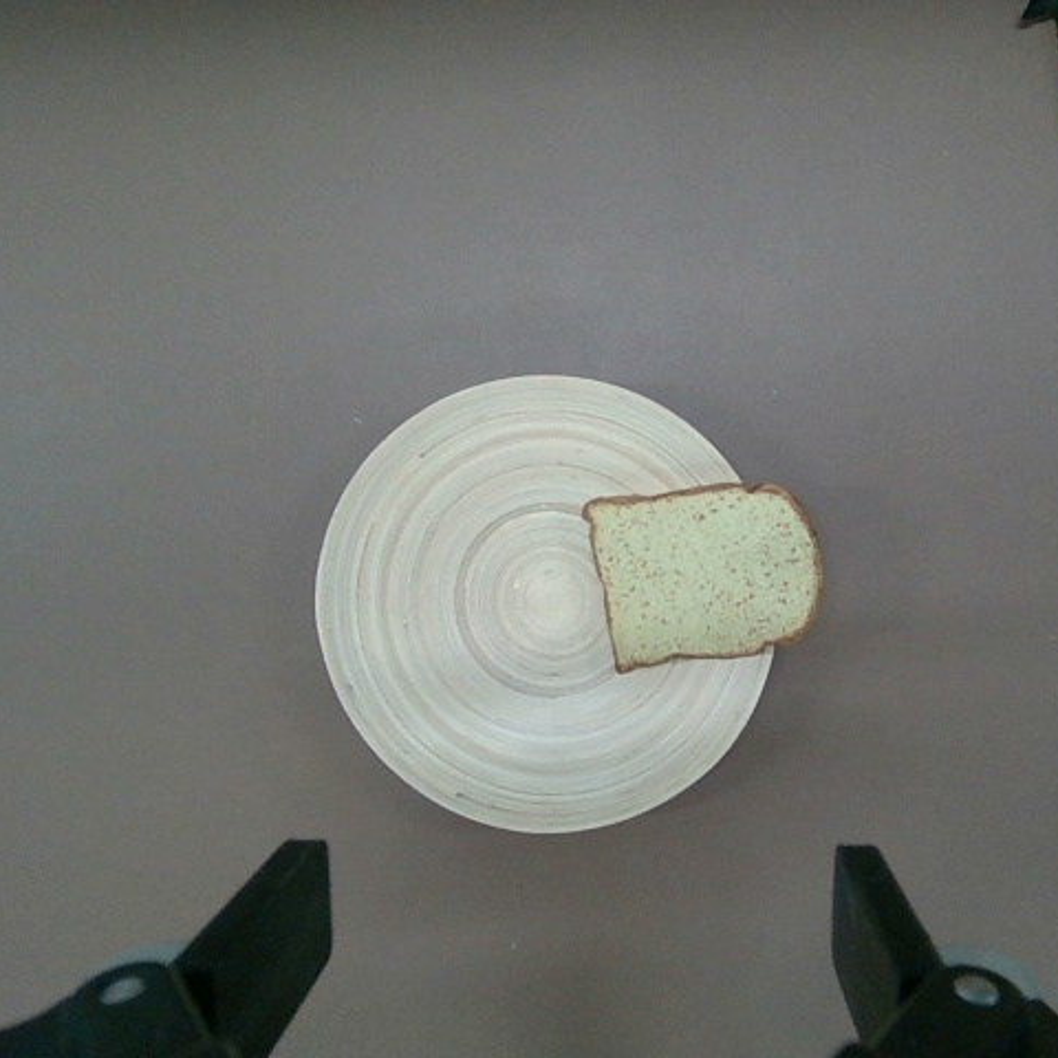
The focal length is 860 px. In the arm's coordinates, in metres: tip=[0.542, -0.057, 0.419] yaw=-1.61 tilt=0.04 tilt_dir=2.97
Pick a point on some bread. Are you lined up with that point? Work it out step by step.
Bread: pixel (708, 571)
Where the gripper would land: (626, 559)
Gap right in the picture ≈ 0.051 m
Gap up in the picture ≈ -0.006 m
Picture right, in the arm's axes = (cos(yaw), sin(yaw)) = (cos(-1.61), sin(-1.61)) = (-0.039, -0.999)
Picture up, in the arm's axes = (-sin(yaw), cos(yaw)) = (0.999, -0.039)
Move = gap right × picture right + gap up × picture up = 0.051 × (-0.039, -0.999) + (-0.006) × (0.999, -0.039) = (-0.008, -0.051) m
New position = tip + move = (0.542, -0.057) + (-0.008, -0.051) = (0.534, -0.108) m
Length of the move = √((-0.008)² + (-0.051)²) = 0.052 m
Lined up (within 0.02 m)? 0.052 ≥ 0.02, so no
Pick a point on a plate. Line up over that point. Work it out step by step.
Plate: pixel (459, 594)
Where the gripper would land: (626, 559)
Gap right in the picture ≈ -0.114 m
Gap up in the picture ≈ -0.023 m
Picture right, in the arm's axes = (cos(yaw), sin(yaw)) = (cos(-1.61), sin(-1.61)) = (-0.039, -0.999)
Picture up, in the arm's axes = (-sin(yaw), cos(yaw)) = (0.999, -0.039)
Move = gap right × picture right + gap up × picture up = -0.114 × (-0.039, -0.999) + (-0.023) × (0.999, -0.039) = (-0.019, 0.115) m
New position = tip + move = (0.542, -0.057) + (-0.019, 0.115) = (0.523, 0.058) m
Length of the move = √((-0.019)² + 0.115²) = 0.117 m
Lined up before the move (within 0.02 m)? 0.117 ≥ 0.02, so no
